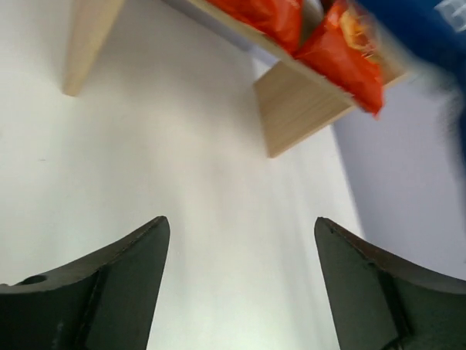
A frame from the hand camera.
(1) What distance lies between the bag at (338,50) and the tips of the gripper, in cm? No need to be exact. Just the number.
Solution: 31
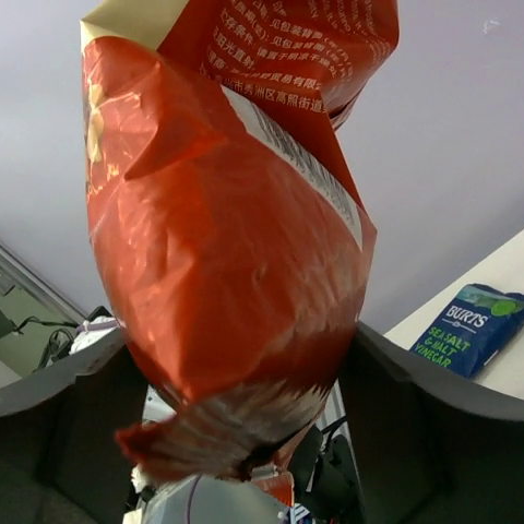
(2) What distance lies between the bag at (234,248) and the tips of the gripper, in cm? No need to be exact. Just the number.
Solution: 8
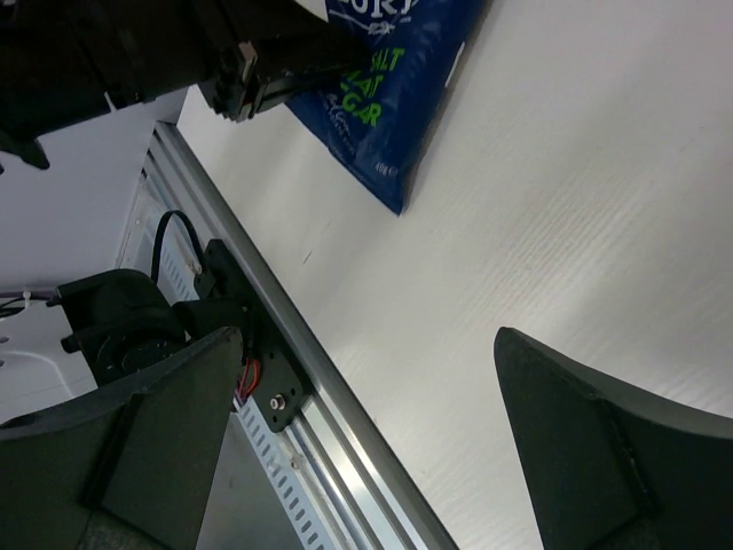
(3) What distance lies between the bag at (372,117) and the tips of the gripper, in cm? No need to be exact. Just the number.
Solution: 18
